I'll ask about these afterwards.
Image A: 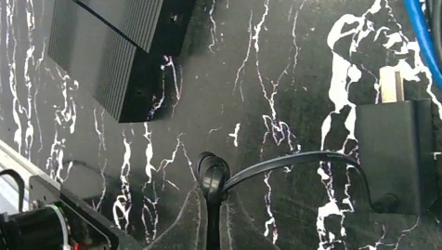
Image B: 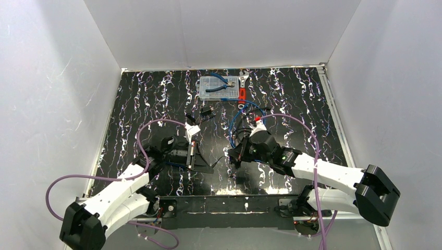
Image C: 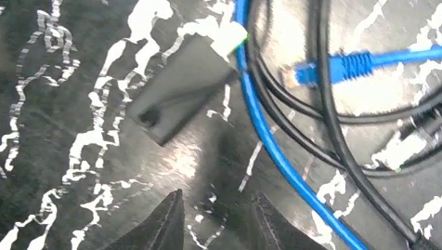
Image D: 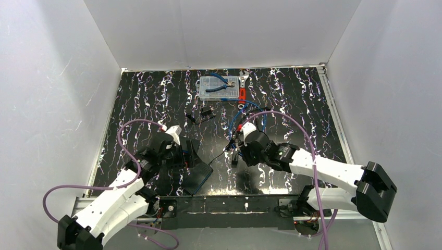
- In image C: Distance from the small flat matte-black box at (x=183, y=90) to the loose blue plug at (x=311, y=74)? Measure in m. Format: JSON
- {"value_m": 0.067}
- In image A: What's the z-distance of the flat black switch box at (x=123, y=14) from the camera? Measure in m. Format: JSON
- {"value_m": 0.309}
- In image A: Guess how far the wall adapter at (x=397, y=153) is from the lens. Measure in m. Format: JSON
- {"value_m": 0.182}
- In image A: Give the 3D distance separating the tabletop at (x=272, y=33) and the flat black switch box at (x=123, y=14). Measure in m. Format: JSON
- {"value_m": 0.124}
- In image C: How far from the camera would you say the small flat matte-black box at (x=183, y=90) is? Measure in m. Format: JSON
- {"value_m": 0.176}
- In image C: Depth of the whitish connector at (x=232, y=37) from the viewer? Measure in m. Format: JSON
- {"value_m": 0.182}
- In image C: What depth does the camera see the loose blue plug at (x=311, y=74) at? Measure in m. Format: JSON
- {"value_m": 0.202}
